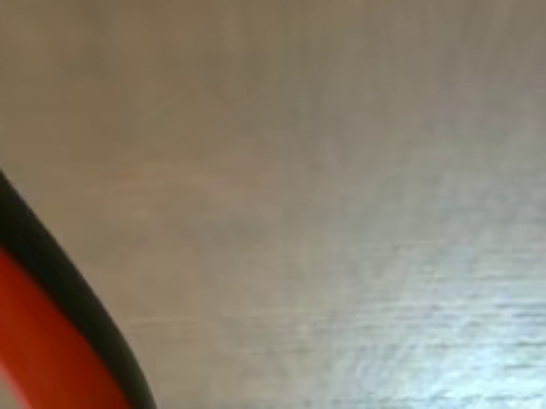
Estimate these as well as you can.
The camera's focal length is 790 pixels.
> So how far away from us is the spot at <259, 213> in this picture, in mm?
189 millimetres
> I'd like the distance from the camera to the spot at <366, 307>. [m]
0.200 metres
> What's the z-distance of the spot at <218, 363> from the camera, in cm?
20.1 centimetres
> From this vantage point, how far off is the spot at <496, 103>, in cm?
18.7 centimetres
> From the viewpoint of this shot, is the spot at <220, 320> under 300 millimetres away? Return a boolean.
true
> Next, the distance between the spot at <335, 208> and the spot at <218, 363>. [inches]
1.9 inches
